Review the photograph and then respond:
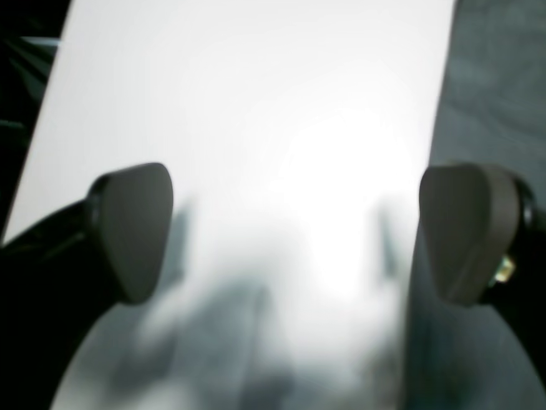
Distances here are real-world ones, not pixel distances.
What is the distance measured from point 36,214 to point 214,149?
0.345ft

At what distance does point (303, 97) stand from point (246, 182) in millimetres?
57

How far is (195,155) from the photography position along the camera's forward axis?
19.4 centimetres

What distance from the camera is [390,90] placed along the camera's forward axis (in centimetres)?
18.4

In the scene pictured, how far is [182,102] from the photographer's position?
0.656ft

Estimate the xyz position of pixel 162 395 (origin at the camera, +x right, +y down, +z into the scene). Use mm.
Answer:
(-55, 96, 176)

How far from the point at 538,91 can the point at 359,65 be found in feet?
0.325

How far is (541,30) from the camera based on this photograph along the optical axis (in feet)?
0.577

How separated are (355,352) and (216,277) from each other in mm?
80

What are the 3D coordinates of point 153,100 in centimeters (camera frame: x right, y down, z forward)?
(-6.8, -6.0, 20.3)

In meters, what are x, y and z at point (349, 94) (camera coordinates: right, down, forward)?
(0.043, -0.062, 0.187)

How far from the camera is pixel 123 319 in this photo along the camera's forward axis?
186mm

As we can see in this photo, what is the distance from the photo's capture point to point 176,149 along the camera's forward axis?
0.642 ft

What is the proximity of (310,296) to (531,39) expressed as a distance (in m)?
0.188

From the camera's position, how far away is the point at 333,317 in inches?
6.69

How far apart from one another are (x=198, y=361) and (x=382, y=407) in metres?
0.095

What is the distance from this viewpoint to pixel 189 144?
0.195 metres

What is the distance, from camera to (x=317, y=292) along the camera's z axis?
0.567 ft
